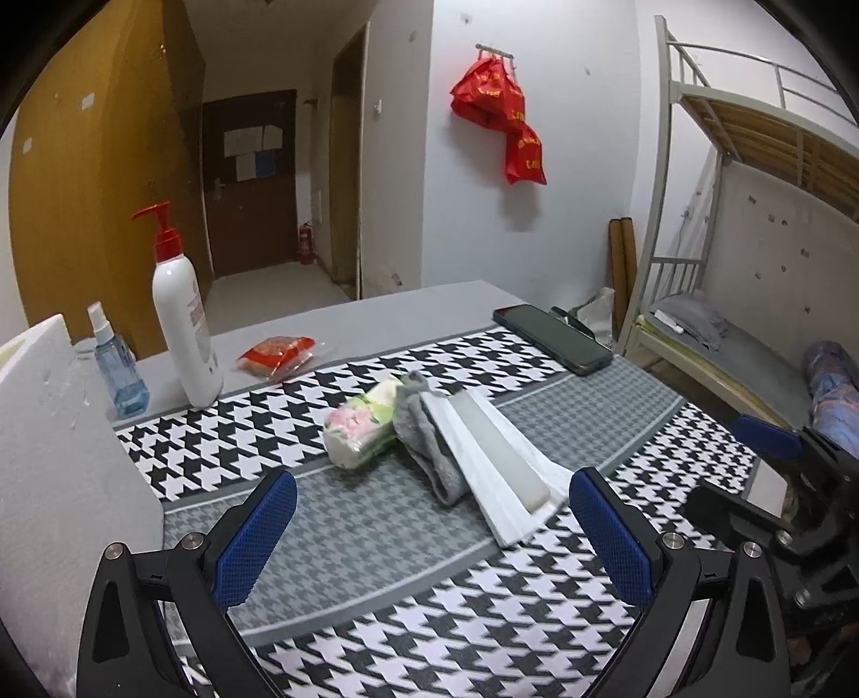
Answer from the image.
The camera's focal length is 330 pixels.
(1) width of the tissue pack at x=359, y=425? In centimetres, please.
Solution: 4.2
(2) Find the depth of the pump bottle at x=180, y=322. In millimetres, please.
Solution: 222
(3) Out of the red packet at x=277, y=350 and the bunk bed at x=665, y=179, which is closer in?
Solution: red packet
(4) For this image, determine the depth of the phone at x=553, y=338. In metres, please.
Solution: 0.390
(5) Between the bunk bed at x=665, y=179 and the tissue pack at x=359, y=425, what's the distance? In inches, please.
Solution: 52.7
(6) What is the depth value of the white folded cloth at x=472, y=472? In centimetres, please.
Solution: 20.4
